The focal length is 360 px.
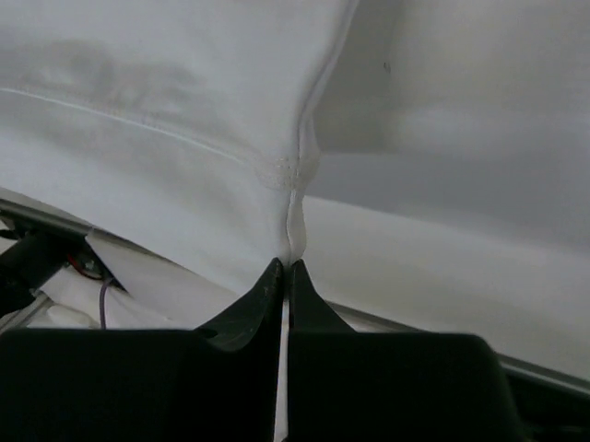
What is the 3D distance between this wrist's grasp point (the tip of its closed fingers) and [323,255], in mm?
120

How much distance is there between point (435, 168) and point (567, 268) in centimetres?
8.8

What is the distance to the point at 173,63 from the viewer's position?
0.20 metres

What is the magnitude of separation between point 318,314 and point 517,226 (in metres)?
0.14

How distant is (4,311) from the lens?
0.42 m

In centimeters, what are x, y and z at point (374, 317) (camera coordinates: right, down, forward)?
(5.8, 8.0, 29.2)

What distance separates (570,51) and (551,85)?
0.01 metres

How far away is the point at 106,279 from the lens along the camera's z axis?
0.50m

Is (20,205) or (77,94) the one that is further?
(20,205)

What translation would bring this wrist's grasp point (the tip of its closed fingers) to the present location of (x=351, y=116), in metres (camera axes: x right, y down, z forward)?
(0.030, -0.070, 0.032)

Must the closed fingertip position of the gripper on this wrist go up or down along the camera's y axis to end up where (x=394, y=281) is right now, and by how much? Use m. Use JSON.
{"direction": "down", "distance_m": 0.025}

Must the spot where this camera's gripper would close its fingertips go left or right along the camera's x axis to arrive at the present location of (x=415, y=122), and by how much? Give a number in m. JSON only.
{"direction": "right", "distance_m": 0.058}

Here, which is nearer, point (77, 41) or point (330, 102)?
point (330, 102)

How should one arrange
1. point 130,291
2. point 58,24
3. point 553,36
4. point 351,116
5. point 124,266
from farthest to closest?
point 130,291
point 124,266
point 58,24
point 351,116
point 553,36

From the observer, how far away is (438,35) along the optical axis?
0.14 metres

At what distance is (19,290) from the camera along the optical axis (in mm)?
432

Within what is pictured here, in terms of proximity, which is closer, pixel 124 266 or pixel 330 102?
pixel 330 102

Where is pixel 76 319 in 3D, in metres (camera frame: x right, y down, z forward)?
(-0.433, 0.195, 0.685)

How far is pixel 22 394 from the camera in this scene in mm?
30

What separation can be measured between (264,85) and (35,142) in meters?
0.24

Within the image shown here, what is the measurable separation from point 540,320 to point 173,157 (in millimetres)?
252

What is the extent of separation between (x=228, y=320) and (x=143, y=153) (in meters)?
0.20

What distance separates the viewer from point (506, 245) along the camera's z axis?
0.19m

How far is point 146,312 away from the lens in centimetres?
52.9

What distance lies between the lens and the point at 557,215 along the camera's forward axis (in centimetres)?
16.9

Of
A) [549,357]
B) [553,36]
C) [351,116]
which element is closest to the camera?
[553,36]

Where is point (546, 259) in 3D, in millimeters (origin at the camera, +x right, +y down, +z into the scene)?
(127, 21, 187)
